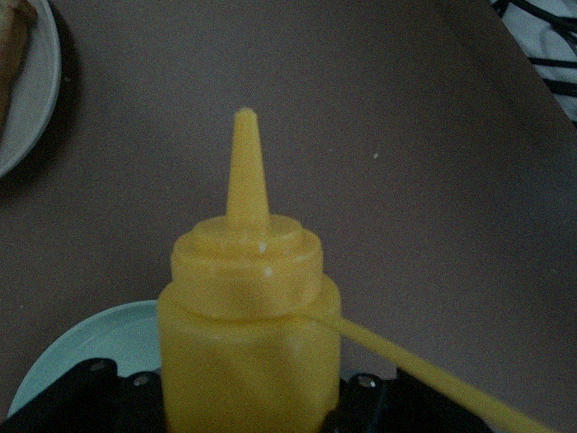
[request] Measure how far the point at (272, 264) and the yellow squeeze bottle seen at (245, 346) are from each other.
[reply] 0.020 m
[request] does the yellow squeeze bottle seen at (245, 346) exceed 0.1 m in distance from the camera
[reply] no
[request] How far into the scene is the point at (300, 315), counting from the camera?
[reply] 0.087 m
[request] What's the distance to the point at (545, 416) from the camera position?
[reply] 0.283 m
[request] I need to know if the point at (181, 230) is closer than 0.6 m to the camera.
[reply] yes
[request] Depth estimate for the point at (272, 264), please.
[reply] 0.084 m
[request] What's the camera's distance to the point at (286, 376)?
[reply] 0.085 m
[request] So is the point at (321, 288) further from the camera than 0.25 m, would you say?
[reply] no
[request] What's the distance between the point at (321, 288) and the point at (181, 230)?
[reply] 0.180 m
